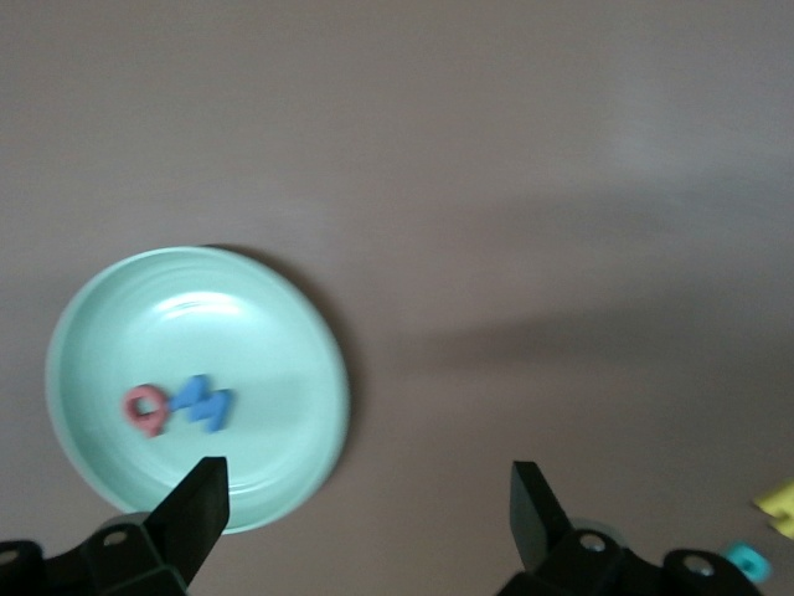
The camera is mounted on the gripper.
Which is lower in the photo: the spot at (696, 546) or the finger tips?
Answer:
In the photo, the spot at (696, 546) appears lower than the finger tips.
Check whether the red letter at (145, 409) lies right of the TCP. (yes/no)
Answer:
No.
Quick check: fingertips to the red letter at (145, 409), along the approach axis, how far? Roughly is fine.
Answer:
Around 17 cm to go.
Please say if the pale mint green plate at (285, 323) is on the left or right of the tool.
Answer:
Left for the pale mint green plate at (285, 323).
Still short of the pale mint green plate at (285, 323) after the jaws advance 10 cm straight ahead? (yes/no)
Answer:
Yes.
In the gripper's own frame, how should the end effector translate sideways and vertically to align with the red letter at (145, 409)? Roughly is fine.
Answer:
Move the gripper 17 cm to the left and 3 cm down.
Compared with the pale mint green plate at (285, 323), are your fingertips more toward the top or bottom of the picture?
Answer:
The fingertips are closer to the bottom edge than the pale mint green plate at (285, 323).
